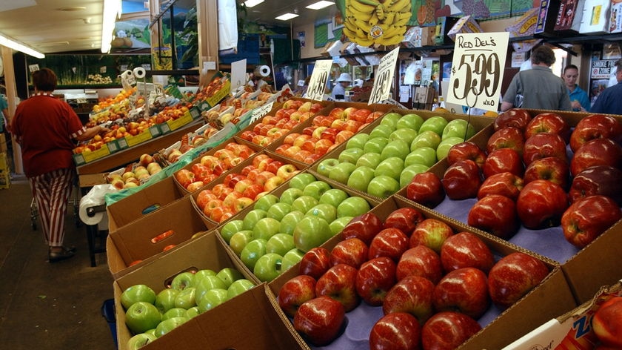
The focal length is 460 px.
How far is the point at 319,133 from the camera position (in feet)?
10.2

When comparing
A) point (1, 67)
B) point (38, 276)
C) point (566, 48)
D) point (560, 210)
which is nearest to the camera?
point (560, 210)

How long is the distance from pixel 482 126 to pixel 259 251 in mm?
1211

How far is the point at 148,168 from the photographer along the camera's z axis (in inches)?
170

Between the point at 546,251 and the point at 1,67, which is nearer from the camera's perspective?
the point at 546,251

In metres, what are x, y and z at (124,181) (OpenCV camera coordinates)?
(-1.69, 0.06, 4.13)

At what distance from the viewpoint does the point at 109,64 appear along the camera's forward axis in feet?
48.5

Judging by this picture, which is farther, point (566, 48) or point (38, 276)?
point (566, 48)

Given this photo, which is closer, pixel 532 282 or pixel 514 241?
pixel 532 282

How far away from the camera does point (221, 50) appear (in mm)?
6262

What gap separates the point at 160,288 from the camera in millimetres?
2164

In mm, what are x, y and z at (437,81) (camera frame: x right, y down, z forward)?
(2287, -1697, 8258)

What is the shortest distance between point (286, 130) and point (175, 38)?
9.17 meters

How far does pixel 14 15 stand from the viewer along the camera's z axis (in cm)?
608

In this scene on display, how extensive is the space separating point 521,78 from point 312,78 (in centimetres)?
265

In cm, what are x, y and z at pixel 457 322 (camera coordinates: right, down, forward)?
(34, 35, 107)

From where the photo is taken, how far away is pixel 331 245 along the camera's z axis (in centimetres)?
168

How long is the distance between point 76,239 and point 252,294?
4.98 meters

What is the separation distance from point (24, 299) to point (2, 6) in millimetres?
3317

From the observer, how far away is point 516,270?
3.62 feet

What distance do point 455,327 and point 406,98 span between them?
8.60 metres

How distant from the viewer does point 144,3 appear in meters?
15.3

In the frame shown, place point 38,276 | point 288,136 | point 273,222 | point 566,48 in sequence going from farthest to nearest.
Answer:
1. point 566,48
2. point 38,276
3. point 288,136
4. point 273,222
